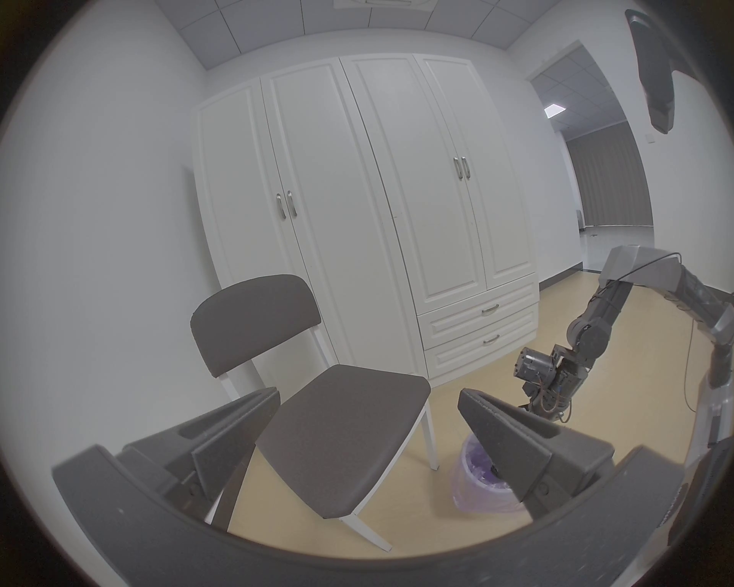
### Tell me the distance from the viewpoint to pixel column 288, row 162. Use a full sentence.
Pixel column 288, row 162 lies at roughly 68.5cm from the camera.

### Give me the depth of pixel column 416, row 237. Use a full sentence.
The camera sees pixel column 416, row 237 at a depth of 81.2cm.

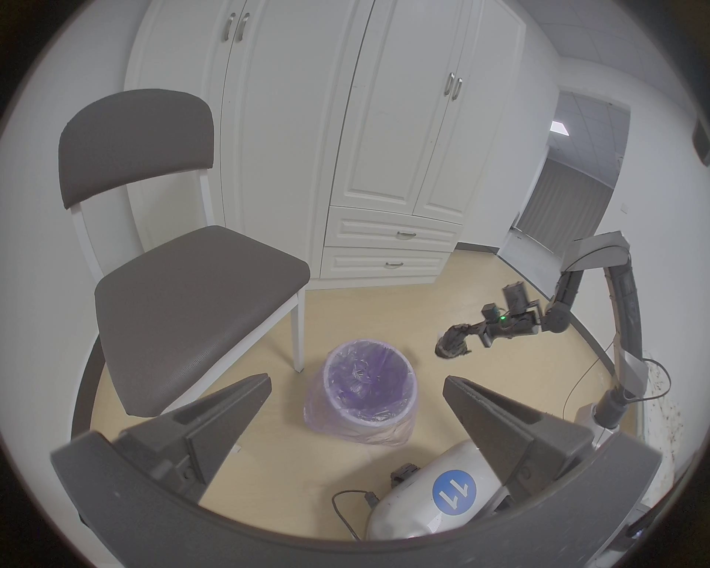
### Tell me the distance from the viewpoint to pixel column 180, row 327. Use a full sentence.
Pixel column 180, row 327 lies at roughly 20.8cm from the camera.

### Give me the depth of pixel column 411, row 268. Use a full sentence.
The camera sees pixel column 411, row 268 at a depth of 109.3cm.

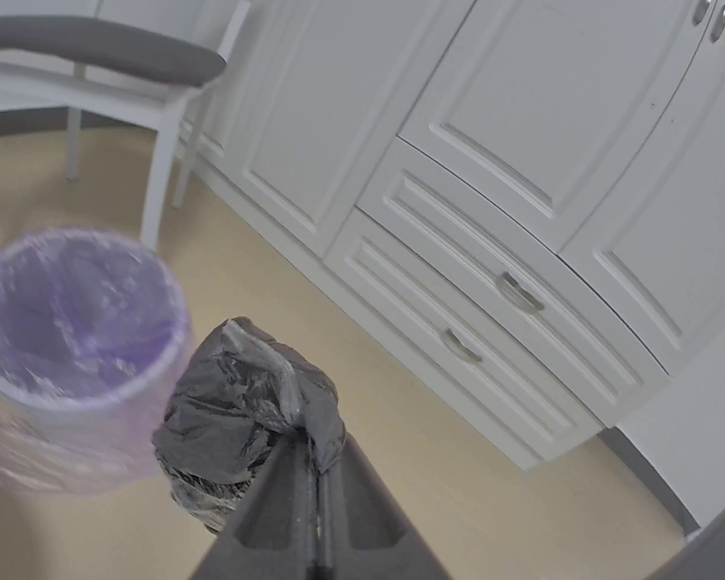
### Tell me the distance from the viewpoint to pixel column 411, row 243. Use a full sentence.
Pixel column 411, row 243 lies at roughly 67.1cm from the camera.

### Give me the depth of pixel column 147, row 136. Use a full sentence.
The camera sees pixel column 147, row 136 at a depth of 92.6cm.

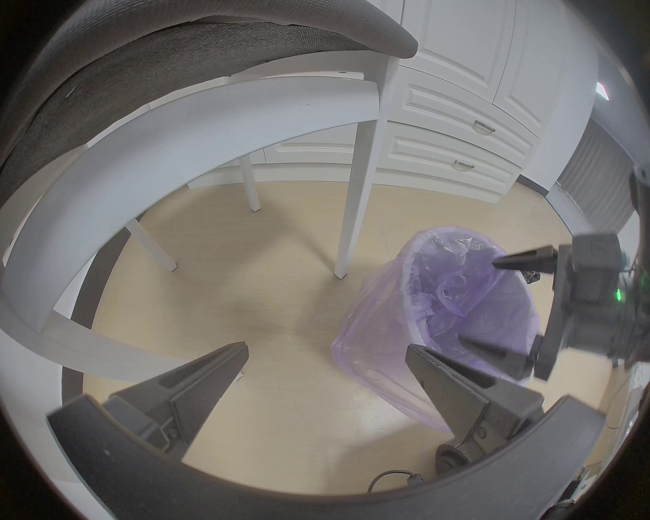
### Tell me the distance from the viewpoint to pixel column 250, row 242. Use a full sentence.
Pixel column 250, row 242 lies at roughly 49.0cm from the camera.

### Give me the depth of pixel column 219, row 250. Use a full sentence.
The camera sees pixel column 219, row 250 at a depth of 47.1cm.

